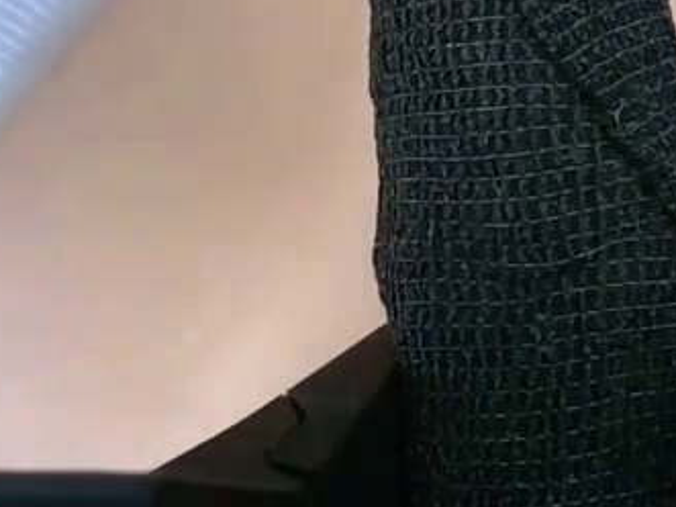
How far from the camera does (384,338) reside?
0.09 metres

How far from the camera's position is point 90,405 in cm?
16.0

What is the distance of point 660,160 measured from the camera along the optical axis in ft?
0.25

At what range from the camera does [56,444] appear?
0.525ft

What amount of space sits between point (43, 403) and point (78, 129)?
63 mm

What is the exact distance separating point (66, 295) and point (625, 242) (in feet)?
0.42

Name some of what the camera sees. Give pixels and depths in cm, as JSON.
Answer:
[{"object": "black roll", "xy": [552, 221], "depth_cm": 7.9}]

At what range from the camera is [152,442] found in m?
0.16

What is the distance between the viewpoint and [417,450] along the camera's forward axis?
8.8 centimetres

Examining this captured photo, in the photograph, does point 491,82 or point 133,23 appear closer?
point 491,82

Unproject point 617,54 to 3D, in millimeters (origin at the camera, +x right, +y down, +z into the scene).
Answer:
(36, -26, 79)

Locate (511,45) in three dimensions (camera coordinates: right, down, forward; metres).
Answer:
(0.022, -0.027, 0.082)

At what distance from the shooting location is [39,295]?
0.16 metres

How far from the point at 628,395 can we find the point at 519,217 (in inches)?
1.03

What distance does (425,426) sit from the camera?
86 millimetres

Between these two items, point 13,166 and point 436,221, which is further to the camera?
point 13,166

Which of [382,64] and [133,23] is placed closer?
[382,64]

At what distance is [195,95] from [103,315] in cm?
5.5
